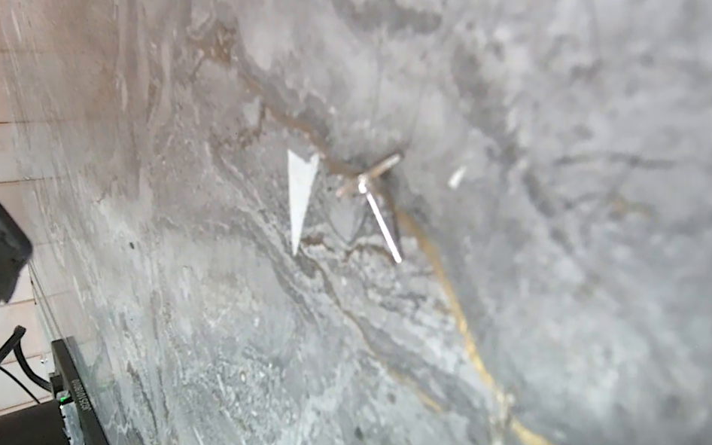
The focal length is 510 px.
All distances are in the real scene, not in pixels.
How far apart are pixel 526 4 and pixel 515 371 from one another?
0.040 meters

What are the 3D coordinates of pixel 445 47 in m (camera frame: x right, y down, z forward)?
(0.011, -0.020, 0.065)

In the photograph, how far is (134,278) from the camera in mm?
205

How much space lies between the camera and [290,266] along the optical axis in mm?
103

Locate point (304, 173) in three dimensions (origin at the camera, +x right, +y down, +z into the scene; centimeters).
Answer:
(-1.0, -0.8, 9.4)

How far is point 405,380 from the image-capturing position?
0.260 ft

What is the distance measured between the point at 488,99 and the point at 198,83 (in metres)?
0.086

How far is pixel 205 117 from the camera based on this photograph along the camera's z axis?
0.126 metres

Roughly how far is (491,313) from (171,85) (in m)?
0.112

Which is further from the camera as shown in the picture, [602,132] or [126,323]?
[126,323]

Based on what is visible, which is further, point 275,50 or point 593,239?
point 275,50

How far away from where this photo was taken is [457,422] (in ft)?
0.234

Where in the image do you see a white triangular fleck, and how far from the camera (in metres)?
(301, 201), 0.097 metres

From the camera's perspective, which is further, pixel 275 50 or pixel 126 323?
pixel 126 323

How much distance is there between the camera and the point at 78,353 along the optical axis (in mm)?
378

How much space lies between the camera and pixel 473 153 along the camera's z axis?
0.064 m

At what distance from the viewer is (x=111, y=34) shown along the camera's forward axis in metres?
0.176
